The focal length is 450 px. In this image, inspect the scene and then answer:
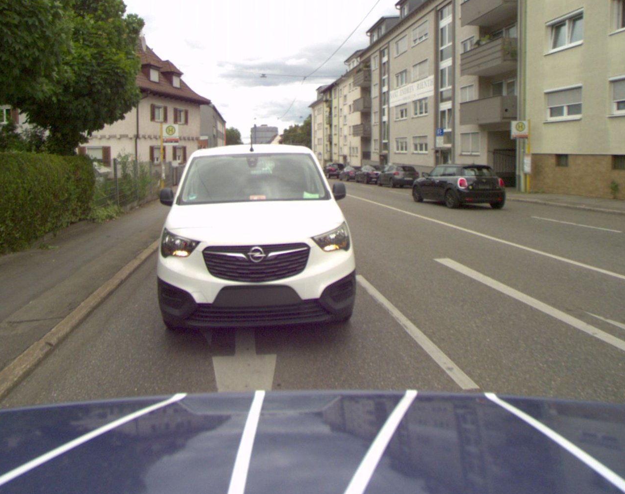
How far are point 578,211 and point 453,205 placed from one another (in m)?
4.46

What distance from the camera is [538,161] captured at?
21.0 metres

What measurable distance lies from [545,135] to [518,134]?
1.02 metres

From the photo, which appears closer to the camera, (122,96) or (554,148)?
(122,96)

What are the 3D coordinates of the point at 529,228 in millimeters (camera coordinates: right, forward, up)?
(5037, 11415, 540)

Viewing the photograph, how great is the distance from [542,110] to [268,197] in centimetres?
1873

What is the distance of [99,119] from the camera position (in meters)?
9.08

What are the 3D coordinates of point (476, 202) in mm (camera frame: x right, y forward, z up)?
(4588, 13464, 1367)

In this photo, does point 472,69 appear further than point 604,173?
Yes

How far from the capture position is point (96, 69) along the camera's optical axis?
8.45m

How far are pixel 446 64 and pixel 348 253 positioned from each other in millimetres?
29012

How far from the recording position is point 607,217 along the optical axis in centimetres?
1435

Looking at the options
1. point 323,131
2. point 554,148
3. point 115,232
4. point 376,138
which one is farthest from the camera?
point 323,131

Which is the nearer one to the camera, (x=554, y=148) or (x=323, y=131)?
(x=554, y=148)

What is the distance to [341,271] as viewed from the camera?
3.88 meters

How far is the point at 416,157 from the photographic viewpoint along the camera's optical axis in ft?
115

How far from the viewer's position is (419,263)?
296 inches

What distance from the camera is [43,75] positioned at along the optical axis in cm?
617

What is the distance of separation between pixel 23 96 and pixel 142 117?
931 inches

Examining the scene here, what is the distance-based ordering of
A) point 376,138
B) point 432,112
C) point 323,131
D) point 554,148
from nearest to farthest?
point 554,148, point 432,112, point 376,138, point 323,131

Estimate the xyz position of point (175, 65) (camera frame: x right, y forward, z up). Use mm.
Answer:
(-10727, 31928, 13966)

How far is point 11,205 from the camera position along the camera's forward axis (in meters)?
6.38

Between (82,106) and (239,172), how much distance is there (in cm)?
590
